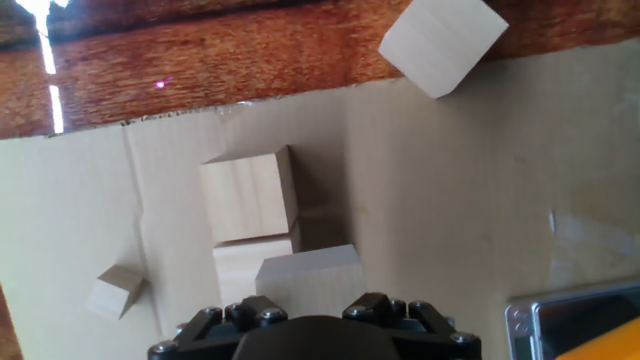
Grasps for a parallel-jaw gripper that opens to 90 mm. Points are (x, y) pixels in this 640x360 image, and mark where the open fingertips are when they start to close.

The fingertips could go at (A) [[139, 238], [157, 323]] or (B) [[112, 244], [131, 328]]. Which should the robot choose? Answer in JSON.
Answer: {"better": "B", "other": "slips"}

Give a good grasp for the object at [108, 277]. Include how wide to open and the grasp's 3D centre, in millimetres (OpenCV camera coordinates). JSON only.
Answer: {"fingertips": [[93, 277], [149, 300]], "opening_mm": 53, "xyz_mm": [-181, 101, 408]}

